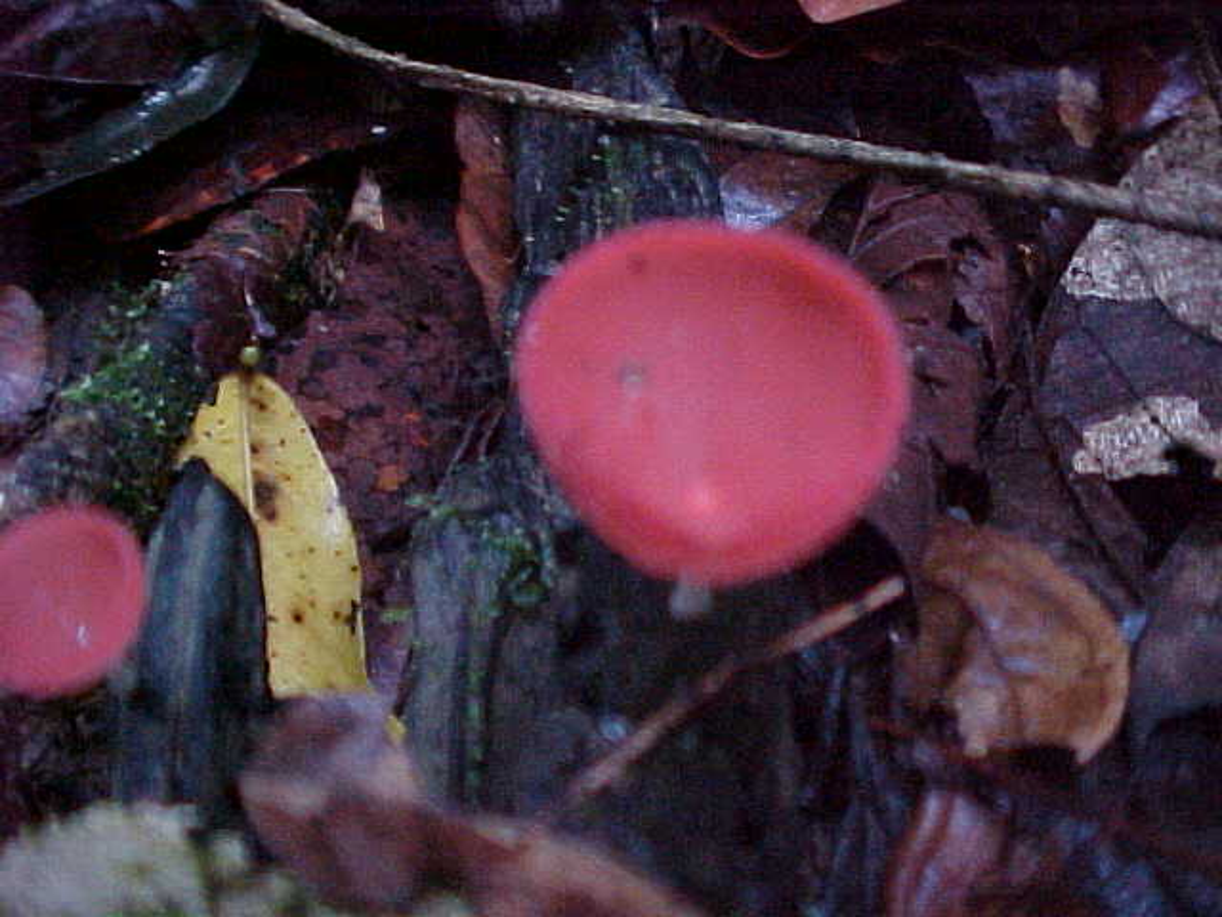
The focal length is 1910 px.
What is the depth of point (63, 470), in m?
0.170
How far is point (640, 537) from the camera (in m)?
0.131
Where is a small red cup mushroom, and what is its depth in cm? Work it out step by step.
Location: (713, 396)
Opposite edges: (522, 335), (892, 453)
Apparent size = √((892 − 522)² + (453 − 335)²) = 388 px
Real size ≈ 2.8 cm
Distance = focal length × real size ÷ apparent size = 1910 × 2.8 ÷ 388 = 13.8 cm
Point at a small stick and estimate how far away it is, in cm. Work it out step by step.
Location: (713, 688)
Opposite edges: (545, 818), (896, 577)
Apparent size = √((896 − 545)² + (818 − 577)²) = 426 px
Real size ≈ 3.3 cm
Distance = focal length × real size ÷ apparent size = 1910 × 3.3 ÷ 426 = 14.8 cm
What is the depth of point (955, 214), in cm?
18.9
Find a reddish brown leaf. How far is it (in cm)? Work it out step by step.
Location: (392, 369)
Opposite edges: (369, 595), (419, 201)
Apparent size = √((419 − 369)² + (595 − 201)²) = 397 px
Real size ≈ 4.0 cm
Distance = focal length × real size ÷ apparent size = 1910 × 4.0 ÷ 397 = 19.2 cm
